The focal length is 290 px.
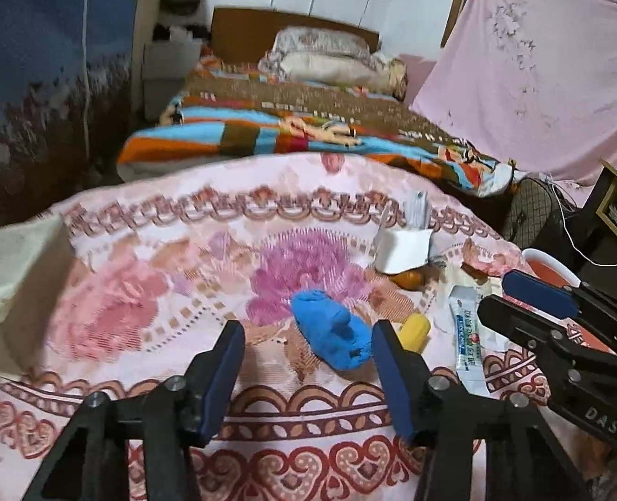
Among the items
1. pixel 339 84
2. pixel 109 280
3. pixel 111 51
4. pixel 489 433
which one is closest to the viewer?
pixel 489 433

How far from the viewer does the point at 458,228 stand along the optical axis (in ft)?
0.81

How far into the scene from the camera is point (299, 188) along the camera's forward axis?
0.23 metres

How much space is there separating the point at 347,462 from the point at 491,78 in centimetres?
169.8

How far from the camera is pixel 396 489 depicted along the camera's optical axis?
8.8 cm

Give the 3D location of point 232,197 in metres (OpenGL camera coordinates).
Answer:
(-0.059, 0.042, -0.216)

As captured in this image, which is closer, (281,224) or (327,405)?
(327,405)

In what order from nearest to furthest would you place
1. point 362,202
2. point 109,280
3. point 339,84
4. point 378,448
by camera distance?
point 378,448 < point 109,280 < point 362,202 < point 339,84

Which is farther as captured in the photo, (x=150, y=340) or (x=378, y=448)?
(x=150, y=340)

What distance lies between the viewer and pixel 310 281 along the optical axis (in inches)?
6.92

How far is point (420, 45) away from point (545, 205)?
164.9 cm

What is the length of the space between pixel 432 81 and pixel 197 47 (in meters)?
1.56

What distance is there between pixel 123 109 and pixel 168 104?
53.1cm

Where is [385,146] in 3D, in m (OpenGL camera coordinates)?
(0.238, 0.324, -0.824)

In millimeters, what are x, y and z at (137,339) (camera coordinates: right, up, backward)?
(-87, -45, -122)

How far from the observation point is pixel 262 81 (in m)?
1.39

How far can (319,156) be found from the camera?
0.27 meters

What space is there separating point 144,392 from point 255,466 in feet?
0.19

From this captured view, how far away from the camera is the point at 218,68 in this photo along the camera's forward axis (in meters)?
1.50

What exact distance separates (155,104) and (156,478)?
85.76 inches

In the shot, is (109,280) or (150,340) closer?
(150,340)

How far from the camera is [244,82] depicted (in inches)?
51.00

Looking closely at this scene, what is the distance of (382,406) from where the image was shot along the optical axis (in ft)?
0.38
